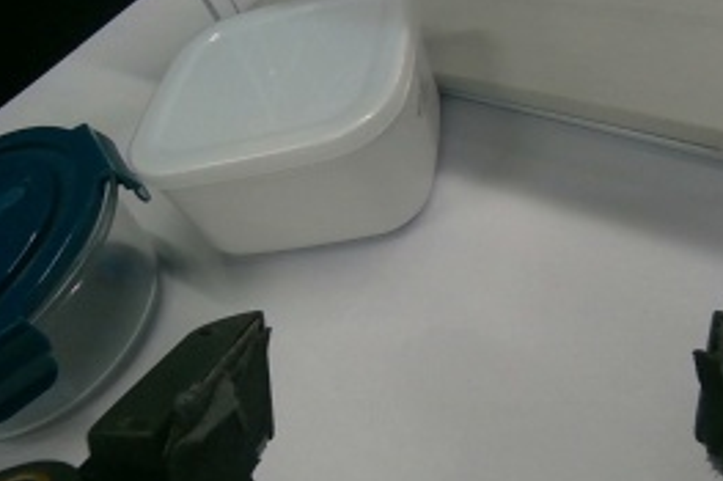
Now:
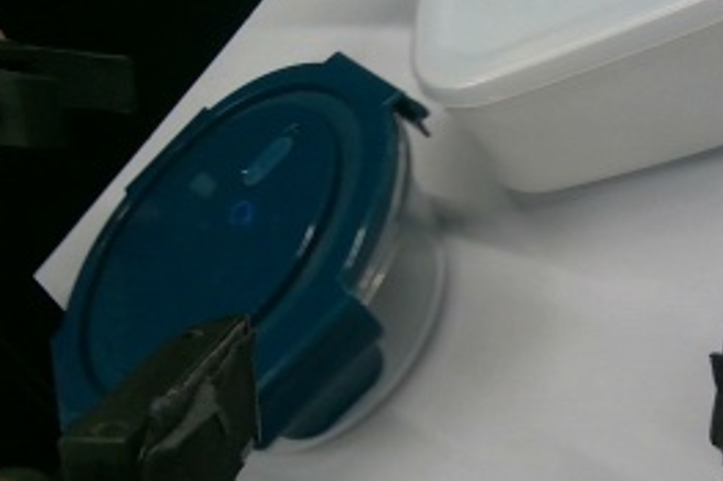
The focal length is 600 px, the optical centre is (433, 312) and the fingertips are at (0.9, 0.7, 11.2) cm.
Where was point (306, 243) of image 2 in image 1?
[12, 268]
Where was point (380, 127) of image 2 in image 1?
[88, 193]
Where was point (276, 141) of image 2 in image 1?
[12, 189]
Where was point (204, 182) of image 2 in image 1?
out of view
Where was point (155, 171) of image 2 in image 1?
out of view
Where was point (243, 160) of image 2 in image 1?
out of view
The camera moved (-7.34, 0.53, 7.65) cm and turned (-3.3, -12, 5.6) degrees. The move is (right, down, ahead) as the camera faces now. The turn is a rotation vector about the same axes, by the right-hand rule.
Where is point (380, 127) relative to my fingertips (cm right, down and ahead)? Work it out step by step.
In image 1: (88, 193)
Lens distortion: small
With the camera's turn undone = (88, 193) rotated by (3.3, 12, -5.6) degrees = (226, 195)
Parallax in x = 226 - 380 = -154 px
Pixels from centre = 226 - 433 = -207 px
Depth = (focal length · move right - pixels from centre · move ahead) / parallax = (600 · (-7.34) - (-207) · 7.65) / (-154) = (-4404 - (-1583.55)) / (-154) = -2820.45 / (-154) = 18.3 cm
Right of the camera = (x - centre x) · depth / focal length = (380 - 433) · 18.3 / 600 = -1.6 cm
Down from the camera = (y - centre y) · depth / focal length = (127 - 312) · 18.3 / 600 = -5.6 cm
Offset = (right, down, depth) - fingertips = (-1.6, -5.6, 18.3) - (0.9, 0.7, 11.2) = (-2.5, -6.3, 7.1) cm
Between the fingers? no
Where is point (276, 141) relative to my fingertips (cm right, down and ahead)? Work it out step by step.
In image 1: (12, 189)
Lens distortion: small
With the camera's turn undone = (12, 189) rotated by (3.3, 12, -5.6) degrees = (164, 200)
Parallax in x = 164 - 276 = -112 px
Pixels from centre = 164 - 433 = -269 px
Depth = (focal length · move right - pixels from centre · move ahead) / parallax = (600 · (-7.34) - (-269) · 7.65) / (-112) = (-4404 - (-2057.85)) / (-112) = -2346.15 / (-112) = 20.9 cm
Right of the camera = (x - centre x) · depth / focal length = (276 - 433) · 20.9 / 600 = -5.5 cm
Down from the camera = (y - centre y) · depth / focal length = (141 - 312) · 20.9 / 600 = -6.0 cm
Offset = (right, down, depth) - fingertips = (-5.5, -6.0, 20.9) - (0.9, 0.7, 11.2) = (-6.4, -6.7, 9.7) cm
Between the fingers? no
